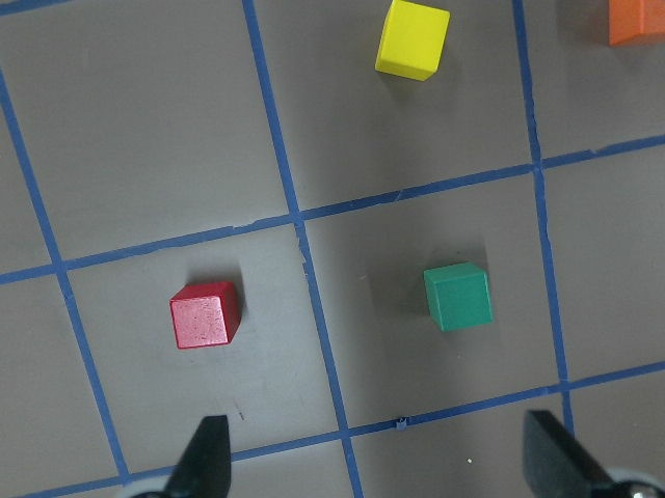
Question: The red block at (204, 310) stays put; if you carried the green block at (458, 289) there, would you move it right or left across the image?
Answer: left

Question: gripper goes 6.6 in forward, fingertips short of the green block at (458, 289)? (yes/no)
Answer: yes

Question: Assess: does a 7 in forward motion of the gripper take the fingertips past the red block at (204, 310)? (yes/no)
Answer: no

